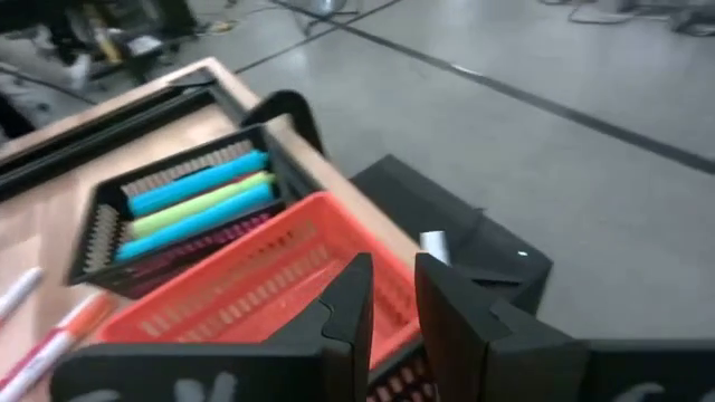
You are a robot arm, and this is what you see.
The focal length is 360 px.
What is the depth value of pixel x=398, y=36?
8 feet
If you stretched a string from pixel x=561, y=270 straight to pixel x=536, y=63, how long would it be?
4 feet
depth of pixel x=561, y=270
4 feet
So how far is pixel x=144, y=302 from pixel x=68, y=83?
11 feet
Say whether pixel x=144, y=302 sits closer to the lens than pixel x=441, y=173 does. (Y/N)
Y
